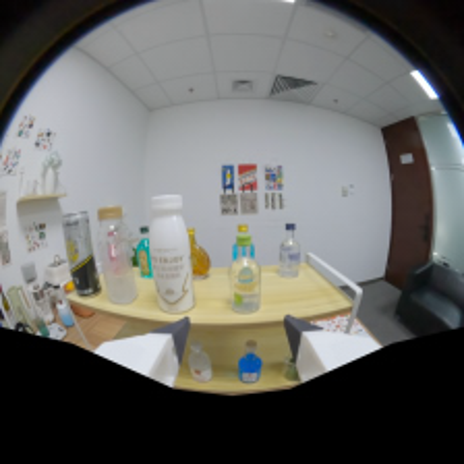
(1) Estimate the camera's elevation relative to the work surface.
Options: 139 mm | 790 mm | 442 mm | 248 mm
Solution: 139 mm
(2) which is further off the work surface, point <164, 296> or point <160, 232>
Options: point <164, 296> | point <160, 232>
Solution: point <160, 232>
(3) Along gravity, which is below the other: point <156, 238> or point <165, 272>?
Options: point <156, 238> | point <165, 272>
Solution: point <165, 272>
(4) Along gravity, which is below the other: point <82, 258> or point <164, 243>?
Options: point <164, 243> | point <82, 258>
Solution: point <82, 258>
